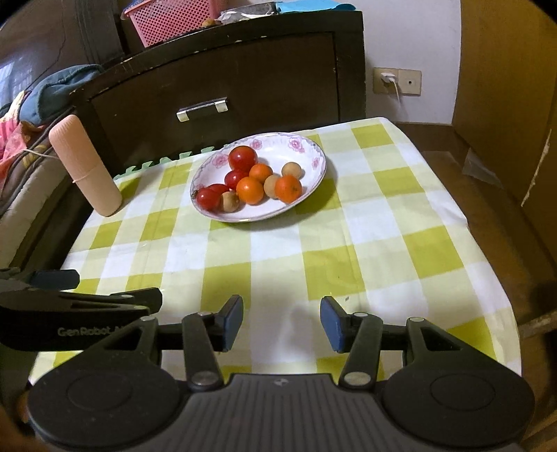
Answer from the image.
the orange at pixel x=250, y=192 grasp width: 4 centimeters
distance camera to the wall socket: 64 centimeters
